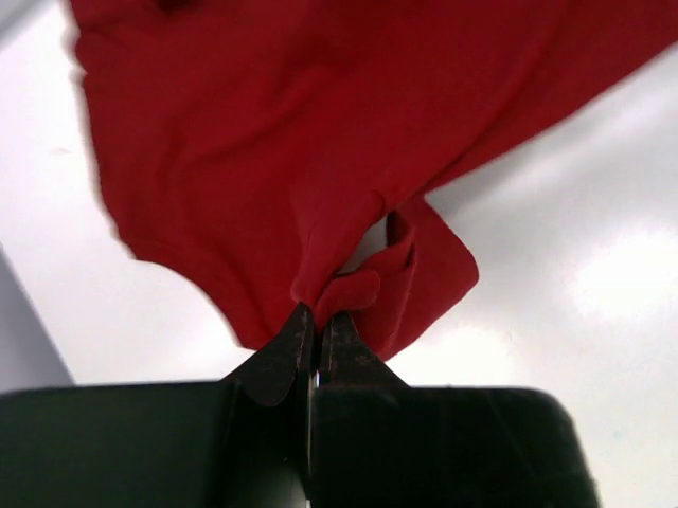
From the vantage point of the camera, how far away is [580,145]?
0.331 metres

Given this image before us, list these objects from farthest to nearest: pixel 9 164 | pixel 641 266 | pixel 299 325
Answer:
1. pixel 9 164
2. pixel 641 266
3. pixel 299 325

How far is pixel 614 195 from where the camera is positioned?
329 millimetres

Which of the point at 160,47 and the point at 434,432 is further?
the point at 160,47

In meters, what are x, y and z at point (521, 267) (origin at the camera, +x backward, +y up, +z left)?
(-0.348, -0.006, -0.152)

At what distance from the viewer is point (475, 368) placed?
1.193 feet

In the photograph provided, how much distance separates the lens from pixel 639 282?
33.2cm

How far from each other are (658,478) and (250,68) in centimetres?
48.5

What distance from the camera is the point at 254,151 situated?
367 mm

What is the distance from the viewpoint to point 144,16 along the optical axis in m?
0.374

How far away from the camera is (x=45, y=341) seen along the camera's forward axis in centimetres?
46.0

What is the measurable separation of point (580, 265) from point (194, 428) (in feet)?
1.218

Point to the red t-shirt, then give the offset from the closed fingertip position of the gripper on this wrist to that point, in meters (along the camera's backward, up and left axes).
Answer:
(286, 138), offset (-0.210, 0.122, 0.042)

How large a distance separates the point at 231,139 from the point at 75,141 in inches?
7.28

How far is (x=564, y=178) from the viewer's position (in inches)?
13.22

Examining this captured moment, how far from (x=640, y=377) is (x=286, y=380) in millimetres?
373

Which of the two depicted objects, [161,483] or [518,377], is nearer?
[161,483]

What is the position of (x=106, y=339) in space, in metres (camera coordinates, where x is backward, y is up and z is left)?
(-0.437, -0.084, 0.251)
